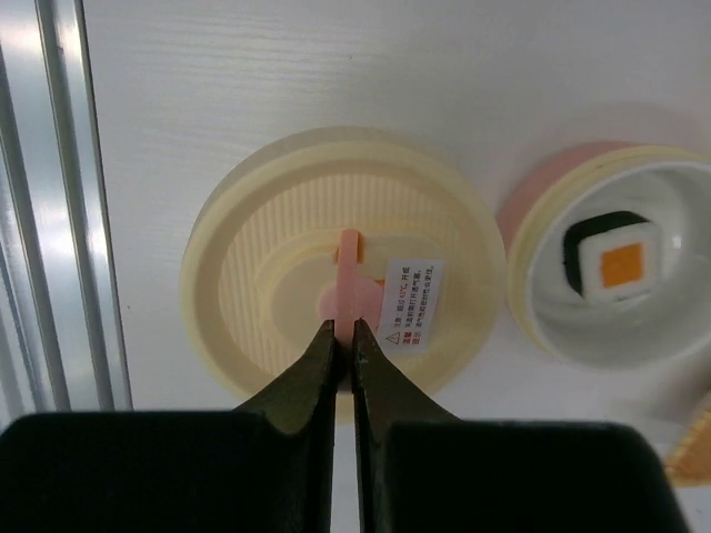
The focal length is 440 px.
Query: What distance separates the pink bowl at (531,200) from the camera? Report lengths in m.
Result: 0.209
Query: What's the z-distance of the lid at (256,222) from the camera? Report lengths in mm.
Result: 139
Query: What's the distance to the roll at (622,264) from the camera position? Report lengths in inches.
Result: 8.6
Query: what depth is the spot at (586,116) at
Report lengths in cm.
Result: 22.5
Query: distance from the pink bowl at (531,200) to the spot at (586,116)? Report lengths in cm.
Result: 6.1
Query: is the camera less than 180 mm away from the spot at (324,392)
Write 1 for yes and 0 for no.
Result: 1
